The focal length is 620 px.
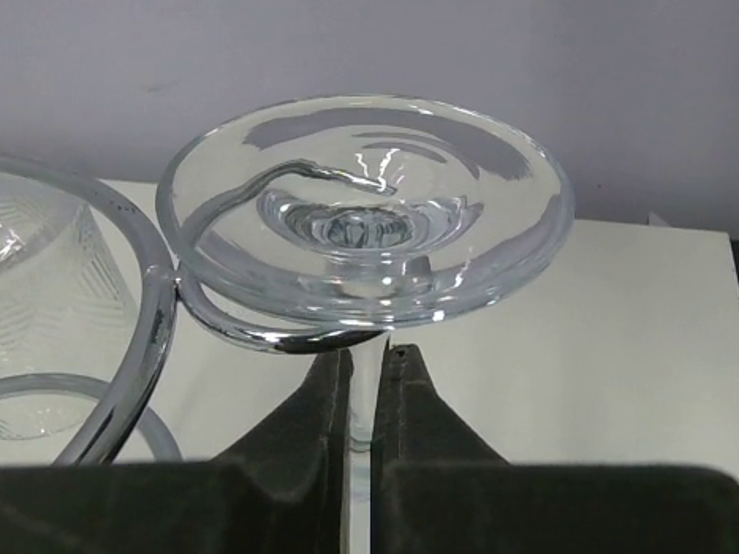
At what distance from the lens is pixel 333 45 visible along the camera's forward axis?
0.451 meters

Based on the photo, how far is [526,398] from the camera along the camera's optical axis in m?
0.346

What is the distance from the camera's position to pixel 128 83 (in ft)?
1.740

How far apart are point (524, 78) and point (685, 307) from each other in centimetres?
18.9

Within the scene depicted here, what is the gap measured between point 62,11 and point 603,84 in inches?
16.40

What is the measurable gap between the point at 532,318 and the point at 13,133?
0.520 m

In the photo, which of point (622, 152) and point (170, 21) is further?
point (170, 21)

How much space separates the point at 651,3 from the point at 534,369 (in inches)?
9.32

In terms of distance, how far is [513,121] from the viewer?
0.448m

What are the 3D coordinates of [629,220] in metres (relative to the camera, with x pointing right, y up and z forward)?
(0.207, 0.045, 0.481)

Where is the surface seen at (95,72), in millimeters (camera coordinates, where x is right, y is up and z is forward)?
(-228, 171, 532)

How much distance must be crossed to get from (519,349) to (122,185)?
378mm

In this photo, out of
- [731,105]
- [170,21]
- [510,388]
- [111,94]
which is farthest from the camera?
[111,94]

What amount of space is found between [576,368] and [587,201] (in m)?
0.173

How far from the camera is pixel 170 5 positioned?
468 mm

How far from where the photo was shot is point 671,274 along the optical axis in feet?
1.312

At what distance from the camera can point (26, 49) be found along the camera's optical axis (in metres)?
0.535

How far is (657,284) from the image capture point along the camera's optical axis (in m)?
0.396

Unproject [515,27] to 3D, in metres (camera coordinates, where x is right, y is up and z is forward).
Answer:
(0.096, 0.165, 0.404)

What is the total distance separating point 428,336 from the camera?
387mm

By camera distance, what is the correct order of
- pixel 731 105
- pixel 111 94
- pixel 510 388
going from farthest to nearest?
pixel 111 94 → pixel 731 105 → pixel 510 388

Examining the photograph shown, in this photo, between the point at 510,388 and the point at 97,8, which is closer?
the point at 510,388
